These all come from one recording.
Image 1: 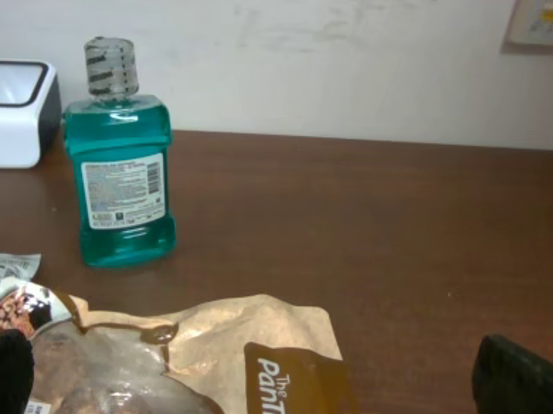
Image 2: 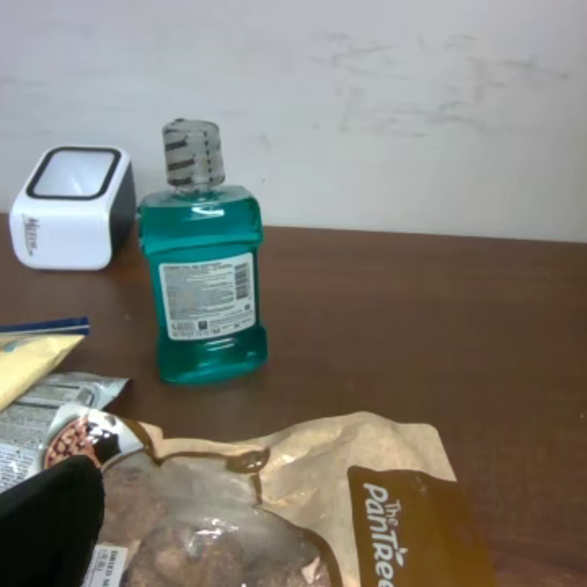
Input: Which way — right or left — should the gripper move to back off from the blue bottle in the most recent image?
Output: right
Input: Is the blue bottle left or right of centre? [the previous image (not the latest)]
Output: left
